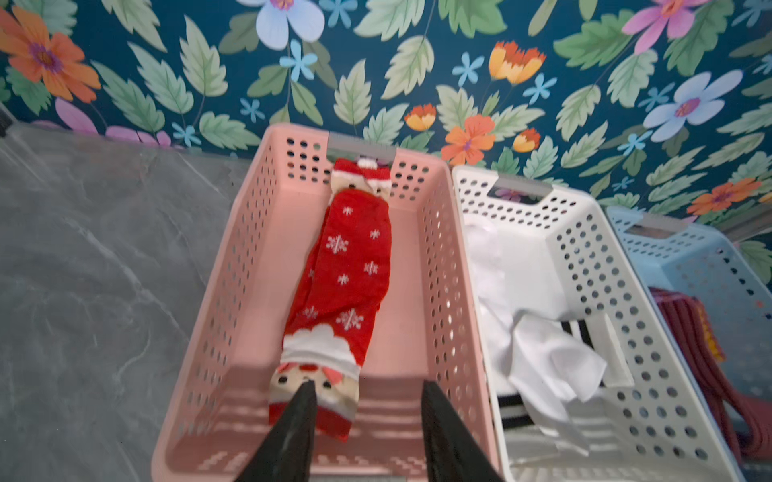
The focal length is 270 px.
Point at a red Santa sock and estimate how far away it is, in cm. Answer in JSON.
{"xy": [344, 280], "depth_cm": 28.5}
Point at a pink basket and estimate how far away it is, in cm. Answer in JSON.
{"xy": [424, 344], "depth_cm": 29.3}
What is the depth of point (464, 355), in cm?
22.8
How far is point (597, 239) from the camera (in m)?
0.344
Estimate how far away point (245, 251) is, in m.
0.255
